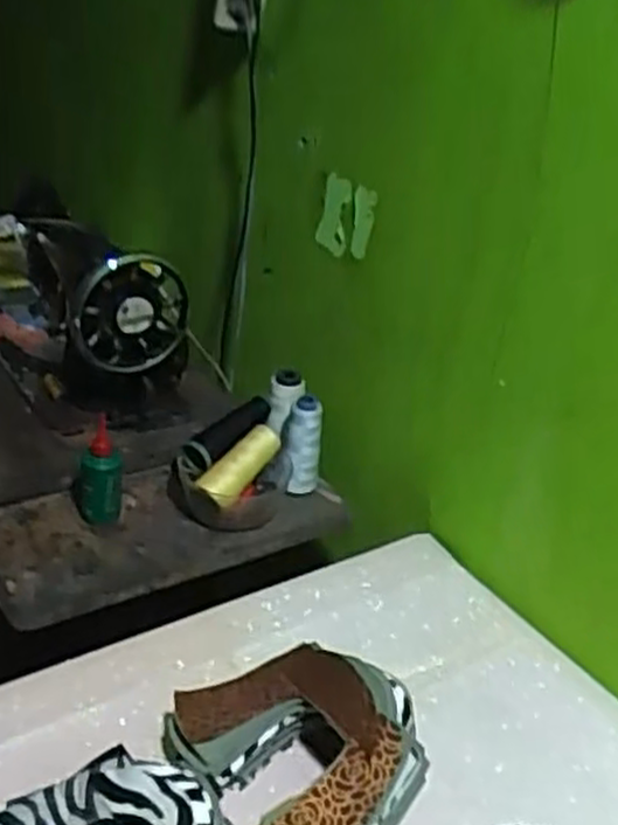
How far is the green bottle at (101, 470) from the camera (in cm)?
90.8
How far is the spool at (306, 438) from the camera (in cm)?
99.5
